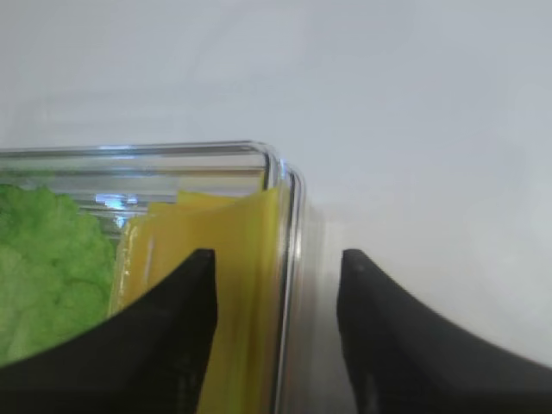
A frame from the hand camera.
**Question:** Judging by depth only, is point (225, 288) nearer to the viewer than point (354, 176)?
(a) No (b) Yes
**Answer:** (b)

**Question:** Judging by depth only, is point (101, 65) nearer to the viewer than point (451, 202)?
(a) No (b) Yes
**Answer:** (a)

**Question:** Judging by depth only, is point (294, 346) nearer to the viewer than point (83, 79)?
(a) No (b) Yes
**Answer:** (b)

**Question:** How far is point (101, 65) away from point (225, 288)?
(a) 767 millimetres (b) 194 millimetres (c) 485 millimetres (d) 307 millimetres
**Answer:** (b)

